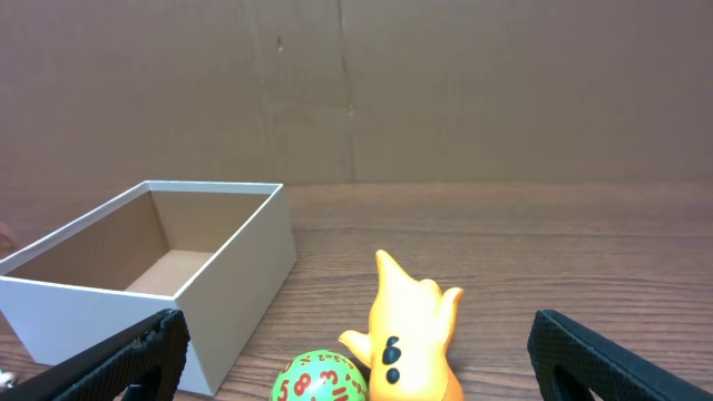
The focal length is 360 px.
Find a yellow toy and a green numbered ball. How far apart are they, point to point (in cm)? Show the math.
Yellow toy: at (402, 349), depth ≈ 23.6 cm
Green numbered ball: at (320, 377), depth ≈ 21.9 cm
Gap in the image plane ≈ 5.3 cm
Depth gap = 23.6 − 21.9 = 1.7 cm
Total distance = √(gap in the image plane² + depth gap²) = √(5.3² + 1.7²) = 5.6 cm
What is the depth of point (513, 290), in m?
0.369
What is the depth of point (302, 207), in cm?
57.8
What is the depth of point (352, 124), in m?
0.598
